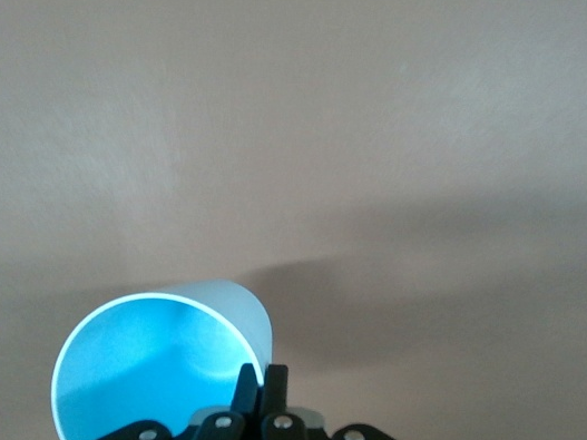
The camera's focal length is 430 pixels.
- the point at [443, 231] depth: 29 cm
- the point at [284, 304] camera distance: 29 cm
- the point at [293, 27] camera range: 28 cm
